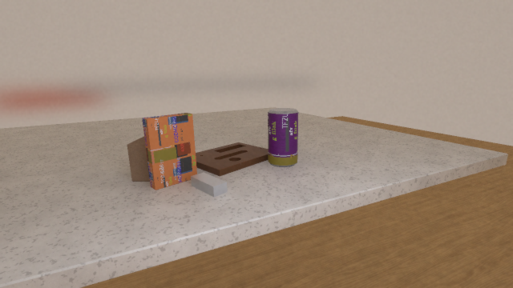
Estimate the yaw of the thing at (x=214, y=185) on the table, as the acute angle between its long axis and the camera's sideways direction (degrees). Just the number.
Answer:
46
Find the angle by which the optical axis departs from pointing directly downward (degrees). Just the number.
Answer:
76
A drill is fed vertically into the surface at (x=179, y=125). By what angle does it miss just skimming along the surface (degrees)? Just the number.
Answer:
0
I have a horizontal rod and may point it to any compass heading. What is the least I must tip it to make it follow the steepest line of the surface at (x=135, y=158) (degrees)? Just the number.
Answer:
90
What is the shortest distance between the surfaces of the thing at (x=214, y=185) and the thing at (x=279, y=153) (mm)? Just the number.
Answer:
154
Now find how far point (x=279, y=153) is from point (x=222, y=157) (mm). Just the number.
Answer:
141
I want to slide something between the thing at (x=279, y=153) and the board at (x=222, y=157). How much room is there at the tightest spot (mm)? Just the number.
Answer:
8
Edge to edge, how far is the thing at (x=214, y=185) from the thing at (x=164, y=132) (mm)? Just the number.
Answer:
26
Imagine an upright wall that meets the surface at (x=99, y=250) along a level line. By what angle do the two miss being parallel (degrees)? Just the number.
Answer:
90
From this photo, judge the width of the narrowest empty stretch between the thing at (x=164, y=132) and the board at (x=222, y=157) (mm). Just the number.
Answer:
34
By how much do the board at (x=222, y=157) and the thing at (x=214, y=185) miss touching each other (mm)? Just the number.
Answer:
37
